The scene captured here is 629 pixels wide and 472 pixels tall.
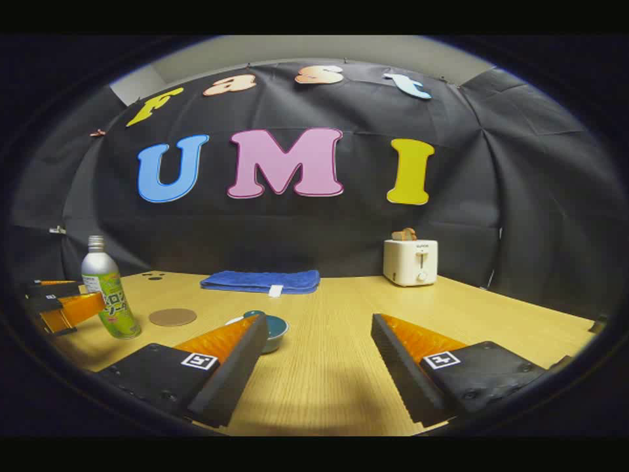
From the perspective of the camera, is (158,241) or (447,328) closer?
(447,328)

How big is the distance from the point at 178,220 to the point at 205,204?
137 millimetres

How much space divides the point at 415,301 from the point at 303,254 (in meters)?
0.40

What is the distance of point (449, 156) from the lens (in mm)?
593

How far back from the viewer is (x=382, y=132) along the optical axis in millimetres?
580

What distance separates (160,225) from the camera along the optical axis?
0.58 meters

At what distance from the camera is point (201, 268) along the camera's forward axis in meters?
0.65

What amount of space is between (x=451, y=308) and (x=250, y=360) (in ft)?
1.41

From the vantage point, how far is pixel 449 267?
63.7 cm

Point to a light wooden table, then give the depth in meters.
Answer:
[325, 367], 0.185 meters

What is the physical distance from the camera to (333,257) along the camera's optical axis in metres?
0.68

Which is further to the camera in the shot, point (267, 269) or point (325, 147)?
point (267, 269)

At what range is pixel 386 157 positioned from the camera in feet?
1.99

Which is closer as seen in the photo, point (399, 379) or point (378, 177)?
point (399, 379)

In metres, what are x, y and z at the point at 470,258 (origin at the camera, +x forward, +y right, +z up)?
(0.618, 0.650, -0.089)

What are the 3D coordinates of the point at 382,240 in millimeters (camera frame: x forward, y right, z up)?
(681, 241, -14)

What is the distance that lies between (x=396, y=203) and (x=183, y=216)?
0.77 metres

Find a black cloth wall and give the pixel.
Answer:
[554,196]

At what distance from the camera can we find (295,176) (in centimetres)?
60.4
